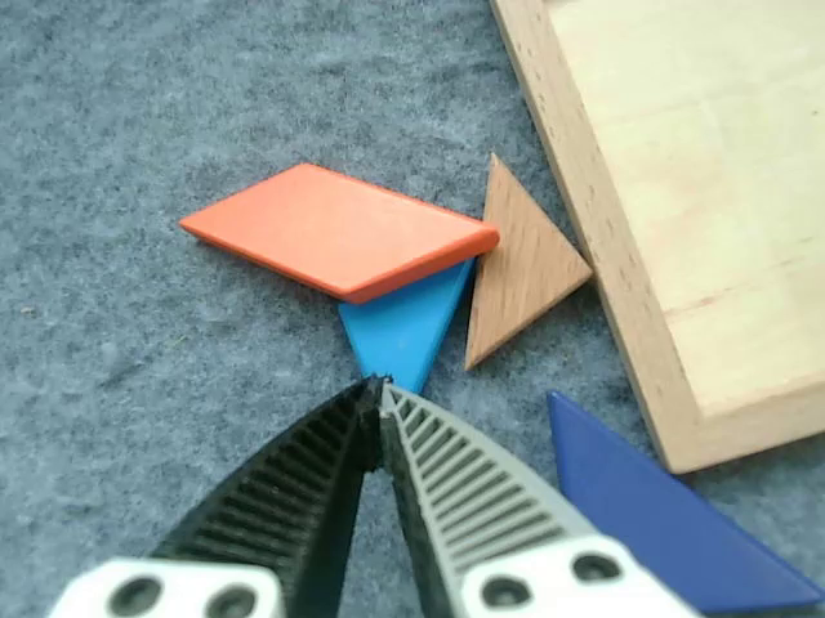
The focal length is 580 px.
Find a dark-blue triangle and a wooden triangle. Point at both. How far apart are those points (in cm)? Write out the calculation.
Dark-blue triangle: pixel (717, 567), depth ≈ 10.6 cm
Wooden triangle: pixel (534, 267), depth ≈ 12.0 cm
Difference in the image plane ≈ 6.3 cm
Depth difference = 12.0 - 10.6 = 1.4 cm
Straight-line distance = sqrt(difference in the image plane^2 + depth difference^2) = sqrt(6.3^2 + 1.4^2) = 6.5 cm
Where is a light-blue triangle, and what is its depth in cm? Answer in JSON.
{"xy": [396, 331], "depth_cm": 12.4}
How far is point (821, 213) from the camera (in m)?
0.12
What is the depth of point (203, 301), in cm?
14.1
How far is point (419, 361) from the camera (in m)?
0.12
